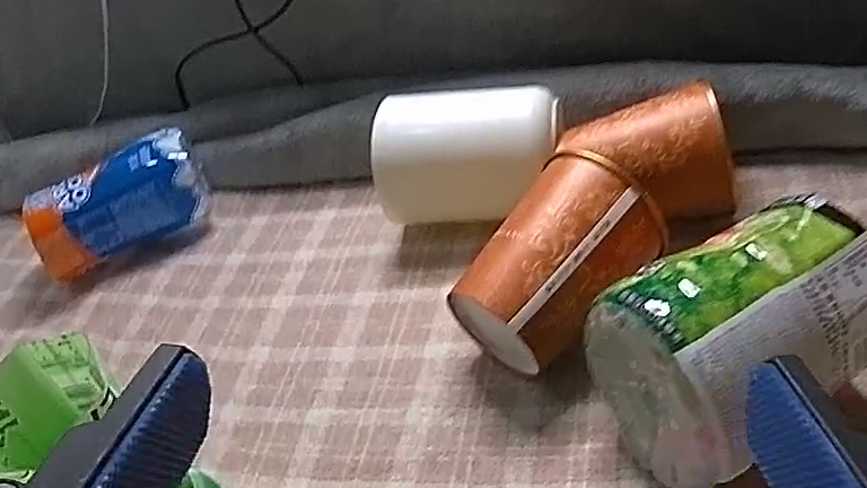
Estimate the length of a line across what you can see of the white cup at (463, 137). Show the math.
True size ≈ 7.1 cm
Opposite edges: (461, 89), (469, 222)
Size in pixels = √((469 − 461)² + (222 − 89)²) = 133 px
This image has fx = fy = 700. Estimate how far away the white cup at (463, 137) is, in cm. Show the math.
Distance = focal length × true size ÷ size in pixels = 700 × 7.1 ÷ 133 = 37.4 cm
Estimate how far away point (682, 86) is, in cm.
34.7
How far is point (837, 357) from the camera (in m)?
0.208
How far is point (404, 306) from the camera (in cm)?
35.4
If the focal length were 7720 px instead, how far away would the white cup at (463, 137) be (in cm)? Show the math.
Distance = focal length × true size ÷ size in pixels = 7720 × 7.1 ÷ 133 = 412.1 cm
